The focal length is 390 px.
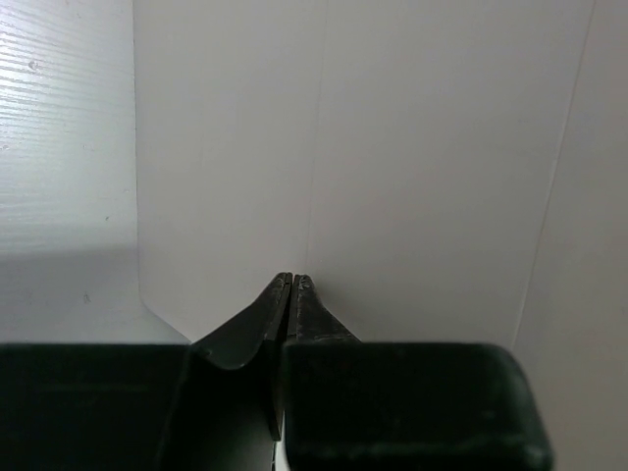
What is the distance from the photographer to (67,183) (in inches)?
8.71

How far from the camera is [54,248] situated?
22.4cm

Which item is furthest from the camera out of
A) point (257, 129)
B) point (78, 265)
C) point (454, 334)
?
point (78, 265)

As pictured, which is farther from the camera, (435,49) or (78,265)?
(78,265)

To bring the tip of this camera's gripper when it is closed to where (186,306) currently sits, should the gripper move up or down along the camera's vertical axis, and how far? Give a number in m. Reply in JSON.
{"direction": "down", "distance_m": 0.023}

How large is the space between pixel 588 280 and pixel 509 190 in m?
0.028

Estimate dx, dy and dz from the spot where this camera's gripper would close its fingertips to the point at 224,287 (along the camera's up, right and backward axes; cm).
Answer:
(-0.8, -3.7, -4.8)

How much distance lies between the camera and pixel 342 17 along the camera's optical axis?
0.127 metres

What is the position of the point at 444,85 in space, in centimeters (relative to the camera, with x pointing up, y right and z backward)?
(4.3, 3.9, -10.7)

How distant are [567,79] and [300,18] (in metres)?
0.093

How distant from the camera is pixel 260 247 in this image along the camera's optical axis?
0.569 feet

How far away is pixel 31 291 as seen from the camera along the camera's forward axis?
220 mm

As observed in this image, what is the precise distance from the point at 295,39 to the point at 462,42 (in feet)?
0.214

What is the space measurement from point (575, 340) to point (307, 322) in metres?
0.066

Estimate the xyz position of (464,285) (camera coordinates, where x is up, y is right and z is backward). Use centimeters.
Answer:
(-1.3, 4.6, -11.1)

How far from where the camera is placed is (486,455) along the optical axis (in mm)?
29

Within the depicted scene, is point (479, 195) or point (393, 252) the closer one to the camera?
point (479, 195)

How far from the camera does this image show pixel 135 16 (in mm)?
225

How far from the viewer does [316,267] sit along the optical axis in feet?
0.496

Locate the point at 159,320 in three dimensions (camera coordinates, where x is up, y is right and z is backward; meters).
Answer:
(-0.060, -0.109, -0.284)

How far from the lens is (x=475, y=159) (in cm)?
10.4

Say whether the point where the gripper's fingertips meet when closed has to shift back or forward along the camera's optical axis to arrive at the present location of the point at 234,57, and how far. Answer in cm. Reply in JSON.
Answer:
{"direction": "forward", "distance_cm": 1.9}

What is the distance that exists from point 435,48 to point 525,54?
0.024 m

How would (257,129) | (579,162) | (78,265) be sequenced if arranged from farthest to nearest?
(78,265) → (257,129) → (579,162)

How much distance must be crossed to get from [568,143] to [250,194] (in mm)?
121

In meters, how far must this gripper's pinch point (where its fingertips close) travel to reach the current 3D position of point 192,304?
0.098

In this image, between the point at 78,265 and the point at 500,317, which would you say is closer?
the point at 500,317
